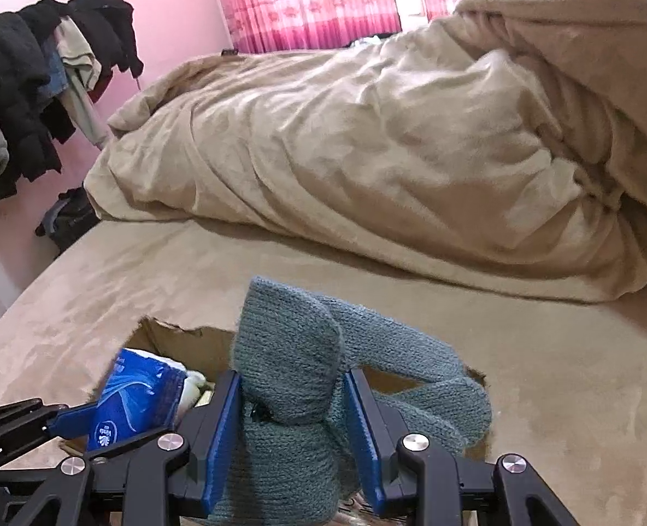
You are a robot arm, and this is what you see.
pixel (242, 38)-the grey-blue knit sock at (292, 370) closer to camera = The grey-blue knit sock at (292, 370)
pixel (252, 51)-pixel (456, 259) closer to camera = Pixel (456, 259)
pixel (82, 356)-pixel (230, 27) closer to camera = Pixel (82, 356)
